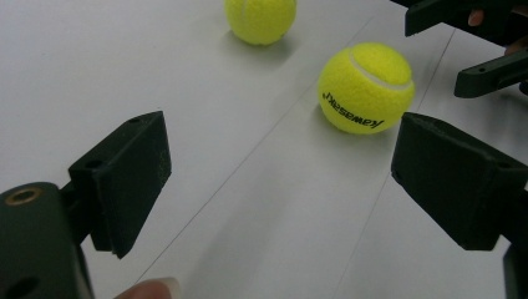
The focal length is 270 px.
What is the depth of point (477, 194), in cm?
6.7
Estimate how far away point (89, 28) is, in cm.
24.6
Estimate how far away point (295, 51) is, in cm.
27.3
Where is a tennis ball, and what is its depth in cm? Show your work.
Pixel: (365, 77)
Edges: (319, 96), (411, 80)
Apparent size = √((411 − 319)² + (96 − 80)²) = 93 px
Real size ≈ 6.1 cm
Depth = focal length × real size ÷ apparent size = 270 × 6.1 ÷ 93 = 17.7 cm
